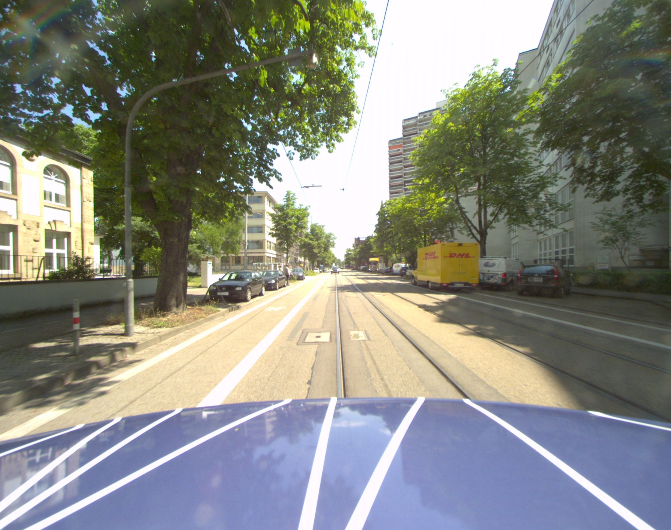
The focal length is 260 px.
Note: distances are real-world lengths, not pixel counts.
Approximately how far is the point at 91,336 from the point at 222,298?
539 cm

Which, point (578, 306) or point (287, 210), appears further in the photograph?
point (287, 210)

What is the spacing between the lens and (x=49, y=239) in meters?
14.0

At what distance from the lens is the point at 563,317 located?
8288mm

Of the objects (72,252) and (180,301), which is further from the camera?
(72,252)

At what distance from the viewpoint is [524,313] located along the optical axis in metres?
8.89

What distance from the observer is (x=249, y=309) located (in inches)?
428

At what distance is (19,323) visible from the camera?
7122 millimetres

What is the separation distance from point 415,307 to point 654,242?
785 inches

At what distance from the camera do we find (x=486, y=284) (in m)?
15.4

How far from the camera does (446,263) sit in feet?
47.4

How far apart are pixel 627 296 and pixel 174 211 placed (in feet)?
65.8

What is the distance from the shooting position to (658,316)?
27.2ft

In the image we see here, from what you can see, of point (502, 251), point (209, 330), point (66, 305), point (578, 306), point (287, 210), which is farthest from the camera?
point (502, 251)

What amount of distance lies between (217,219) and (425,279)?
13.1 metres

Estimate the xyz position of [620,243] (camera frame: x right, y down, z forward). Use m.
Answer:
(19.99, -1.51, 18.20)

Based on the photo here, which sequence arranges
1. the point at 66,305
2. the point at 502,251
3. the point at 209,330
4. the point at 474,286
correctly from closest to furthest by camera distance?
the point at 209,330
the point at 66,305
the point at 474,286
the point at 502,251

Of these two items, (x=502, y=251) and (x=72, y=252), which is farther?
(x=502, y=251)

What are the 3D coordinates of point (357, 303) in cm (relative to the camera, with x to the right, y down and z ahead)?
(99, 173, 1141)

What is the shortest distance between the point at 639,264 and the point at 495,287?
38.3 ft

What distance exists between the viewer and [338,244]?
69.3 meters

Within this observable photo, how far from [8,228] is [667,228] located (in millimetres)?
37483

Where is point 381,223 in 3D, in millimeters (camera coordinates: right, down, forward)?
(8291, -7322, 46172)
